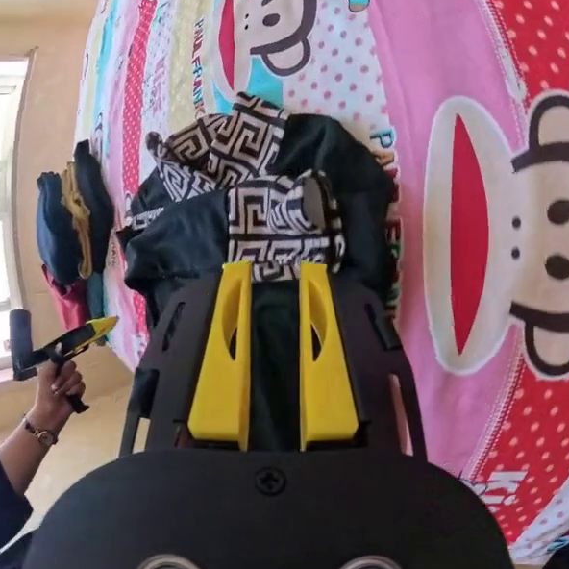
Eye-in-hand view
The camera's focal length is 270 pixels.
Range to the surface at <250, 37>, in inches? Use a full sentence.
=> The surface at <250, 37> appears at a camera distance of 9.2 in.
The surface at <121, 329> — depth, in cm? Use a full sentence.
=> From where the picture was taken, the surface at <121, 329> is about 61.0 cm away.
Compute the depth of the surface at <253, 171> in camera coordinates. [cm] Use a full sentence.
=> The z-distance from the camera to the surface at <253, 171> is 27.2 cm.
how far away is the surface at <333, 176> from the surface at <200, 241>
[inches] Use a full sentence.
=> A straight line from the surface at <200, 241> to the surface at <333, 176> would be 6.9 in long.
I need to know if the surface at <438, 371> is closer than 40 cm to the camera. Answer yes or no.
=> Yes
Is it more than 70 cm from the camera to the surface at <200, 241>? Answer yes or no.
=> No
